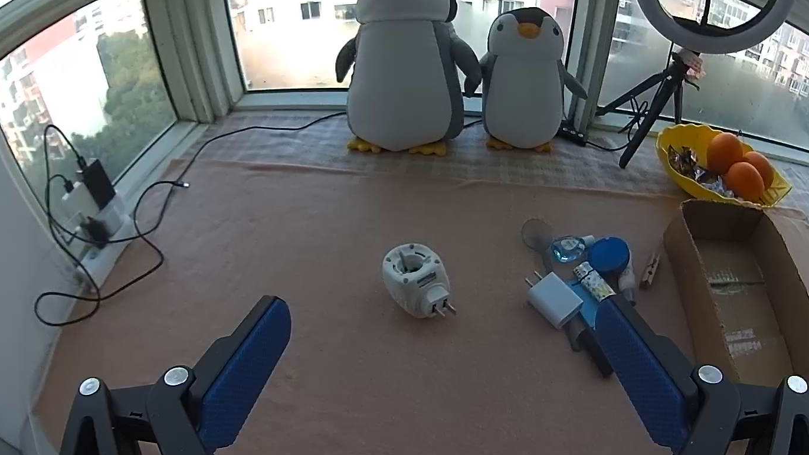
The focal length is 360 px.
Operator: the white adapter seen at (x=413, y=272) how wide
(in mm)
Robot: About 55 millimeters across.
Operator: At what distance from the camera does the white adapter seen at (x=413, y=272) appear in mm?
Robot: Approximately 319 millimeters.
